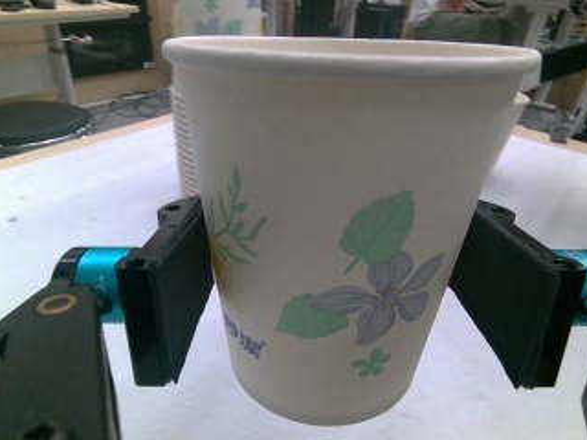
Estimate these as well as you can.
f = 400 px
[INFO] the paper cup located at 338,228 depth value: 6.7 cm
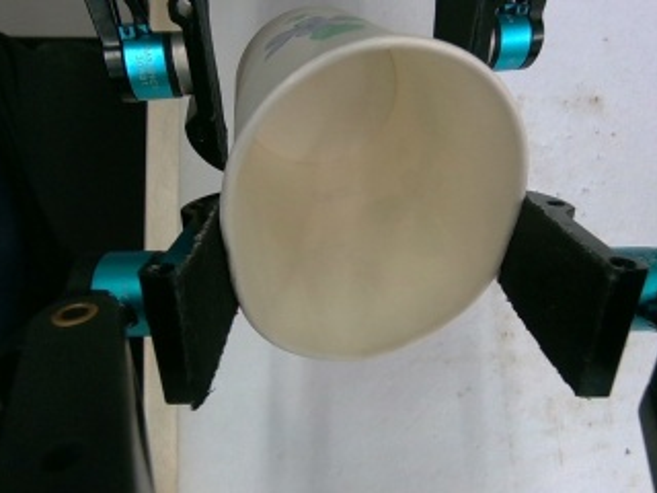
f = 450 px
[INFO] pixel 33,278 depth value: 28.1 cm
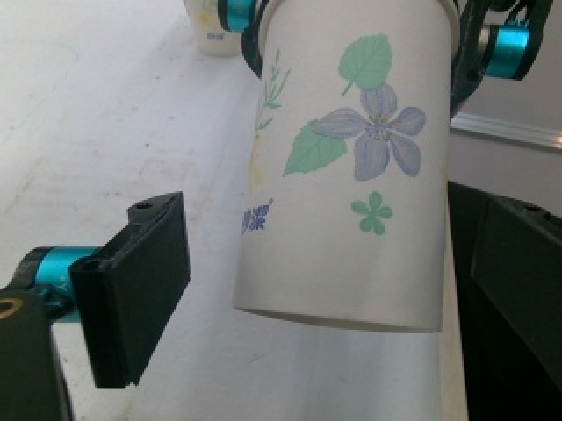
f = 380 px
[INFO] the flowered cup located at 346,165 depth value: 9.2 cm
